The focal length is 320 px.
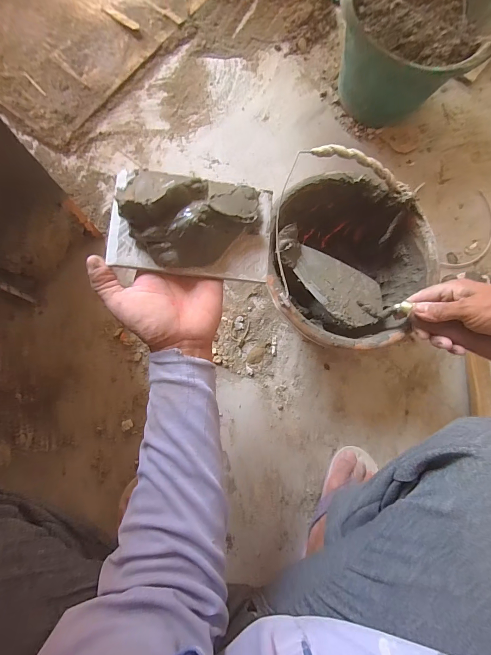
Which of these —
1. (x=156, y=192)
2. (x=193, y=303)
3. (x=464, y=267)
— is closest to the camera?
(x=156, y=192)

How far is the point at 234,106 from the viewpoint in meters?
0.666

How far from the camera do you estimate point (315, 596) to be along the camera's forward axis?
29.5cm

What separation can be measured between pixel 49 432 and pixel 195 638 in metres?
0.438

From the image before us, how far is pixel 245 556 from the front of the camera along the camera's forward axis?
20.55 inches

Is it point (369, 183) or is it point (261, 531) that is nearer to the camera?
point (369, 183)

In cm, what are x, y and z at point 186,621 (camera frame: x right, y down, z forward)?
(-4.3, 21.4, 23.1)

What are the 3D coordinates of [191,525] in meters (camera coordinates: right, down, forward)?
(-0.045, 0.166, 0.267)

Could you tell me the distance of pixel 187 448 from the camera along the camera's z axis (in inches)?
10.96

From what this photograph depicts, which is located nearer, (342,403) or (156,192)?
(156,192)

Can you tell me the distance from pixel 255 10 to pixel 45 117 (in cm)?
50.8

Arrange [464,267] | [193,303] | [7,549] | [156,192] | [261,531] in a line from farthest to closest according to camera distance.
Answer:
1. [464,267]
2. [261,531]
3. [193,303]
4. [156,192]
5. [7,549]

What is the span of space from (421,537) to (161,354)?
23.9cm

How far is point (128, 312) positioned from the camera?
0.275 metres

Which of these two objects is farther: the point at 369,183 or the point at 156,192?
the point at 369,183

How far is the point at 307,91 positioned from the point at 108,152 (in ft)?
1.426

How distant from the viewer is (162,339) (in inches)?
11.09

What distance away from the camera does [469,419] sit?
251mm

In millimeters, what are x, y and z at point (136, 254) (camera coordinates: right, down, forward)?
(-101, -67, 293)

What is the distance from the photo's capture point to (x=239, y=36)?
2.266ft

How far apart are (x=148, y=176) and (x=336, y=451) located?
51.0 cm

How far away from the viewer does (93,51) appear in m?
0.664

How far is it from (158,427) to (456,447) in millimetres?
229
